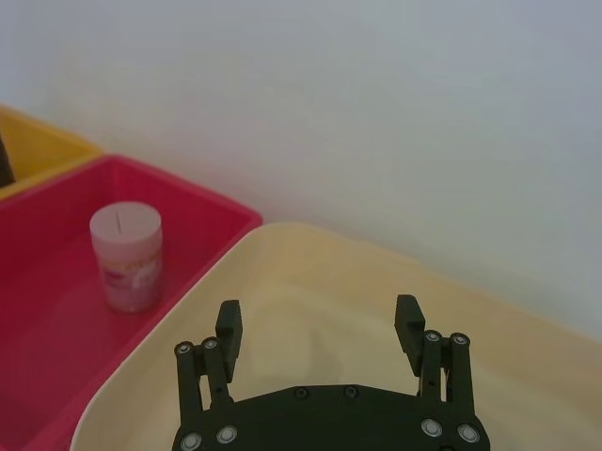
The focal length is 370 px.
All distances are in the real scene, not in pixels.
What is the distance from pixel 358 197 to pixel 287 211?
0.074m

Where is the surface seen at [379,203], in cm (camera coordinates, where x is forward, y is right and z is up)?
(30.0, 6.6, 1.8)

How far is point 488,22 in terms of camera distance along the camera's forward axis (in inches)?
8.28

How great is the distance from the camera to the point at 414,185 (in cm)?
27.9

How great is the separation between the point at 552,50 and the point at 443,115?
6.6 centimetres

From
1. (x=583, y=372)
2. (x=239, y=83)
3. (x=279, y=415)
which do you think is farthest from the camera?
(x=239, y=83)

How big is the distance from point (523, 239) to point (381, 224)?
0.102 m

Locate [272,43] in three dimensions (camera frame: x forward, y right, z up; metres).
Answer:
(0.278, -0.019, 0.138)

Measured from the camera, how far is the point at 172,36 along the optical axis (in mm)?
317

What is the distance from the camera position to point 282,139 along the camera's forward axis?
1.034 feet

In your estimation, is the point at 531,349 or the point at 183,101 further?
the point at 183,101

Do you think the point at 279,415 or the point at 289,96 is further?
the point at 289,96

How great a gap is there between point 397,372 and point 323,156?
0.173 m

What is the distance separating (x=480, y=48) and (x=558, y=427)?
24.8 centimetres

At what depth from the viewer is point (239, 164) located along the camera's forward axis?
1.153ft

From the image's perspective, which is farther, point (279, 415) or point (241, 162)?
point (241, 162)

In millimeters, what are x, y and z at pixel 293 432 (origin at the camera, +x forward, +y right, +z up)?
(98, -1, -55)

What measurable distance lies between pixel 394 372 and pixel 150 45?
0.341 m

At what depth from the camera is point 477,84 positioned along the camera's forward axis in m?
0.228

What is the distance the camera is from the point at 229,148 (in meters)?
0.348

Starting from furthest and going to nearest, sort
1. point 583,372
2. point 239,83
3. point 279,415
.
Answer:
point 239,83, point 583,372, point 279,415

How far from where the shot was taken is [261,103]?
0.308 m

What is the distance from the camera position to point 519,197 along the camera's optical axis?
249 mm
